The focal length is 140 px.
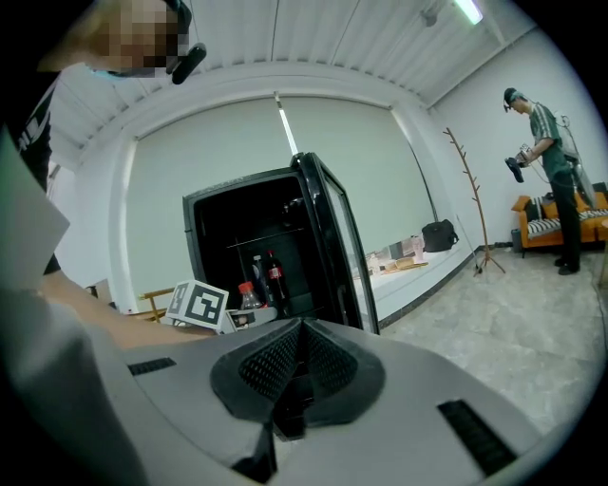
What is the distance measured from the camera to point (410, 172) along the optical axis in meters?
1.496

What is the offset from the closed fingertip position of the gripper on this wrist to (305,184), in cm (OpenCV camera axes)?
(0.9, -22.0, 28.1)

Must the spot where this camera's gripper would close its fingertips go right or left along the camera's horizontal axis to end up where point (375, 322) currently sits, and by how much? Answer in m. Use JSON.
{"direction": "right", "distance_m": 0.365}

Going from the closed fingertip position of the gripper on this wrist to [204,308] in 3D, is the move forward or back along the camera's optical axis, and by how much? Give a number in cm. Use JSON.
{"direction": "forward", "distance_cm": 7.0}

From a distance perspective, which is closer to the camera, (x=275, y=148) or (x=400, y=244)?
(x=275, y=148)

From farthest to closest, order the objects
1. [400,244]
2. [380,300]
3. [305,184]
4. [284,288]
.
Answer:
[400,244]
[380,300]
[284,288]
[305,184]

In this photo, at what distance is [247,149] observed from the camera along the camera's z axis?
3.540 feet

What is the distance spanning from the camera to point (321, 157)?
1.210m

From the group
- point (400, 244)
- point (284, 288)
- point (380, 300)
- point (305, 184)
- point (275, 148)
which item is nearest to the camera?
point (305, 184)

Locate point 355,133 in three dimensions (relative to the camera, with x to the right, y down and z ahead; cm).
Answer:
(57.9, -125.0, 133.8)

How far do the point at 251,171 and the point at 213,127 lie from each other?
2.301 feet

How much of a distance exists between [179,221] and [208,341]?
4.263ft

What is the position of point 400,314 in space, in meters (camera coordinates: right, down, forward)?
(0.817, 0.608, 1.018)

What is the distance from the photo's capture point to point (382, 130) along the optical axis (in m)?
1.456

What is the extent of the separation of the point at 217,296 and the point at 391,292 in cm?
120.1

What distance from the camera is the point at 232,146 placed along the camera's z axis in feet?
3.458

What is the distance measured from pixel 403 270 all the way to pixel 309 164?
49.85 inches

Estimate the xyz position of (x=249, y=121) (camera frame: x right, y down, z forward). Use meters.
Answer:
(-0.540, -1.192, 1.103)

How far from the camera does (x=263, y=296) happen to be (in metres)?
0.619

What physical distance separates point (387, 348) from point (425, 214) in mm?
2100

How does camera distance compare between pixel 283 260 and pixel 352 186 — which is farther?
pixel 352 186

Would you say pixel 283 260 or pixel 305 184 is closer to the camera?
pixel 305 184

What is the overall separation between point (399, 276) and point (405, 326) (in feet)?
1.333

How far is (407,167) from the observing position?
58.47 inches

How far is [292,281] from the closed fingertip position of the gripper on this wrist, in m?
0.580

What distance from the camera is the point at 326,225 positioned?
342 mm

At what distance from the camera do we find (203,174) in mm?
990
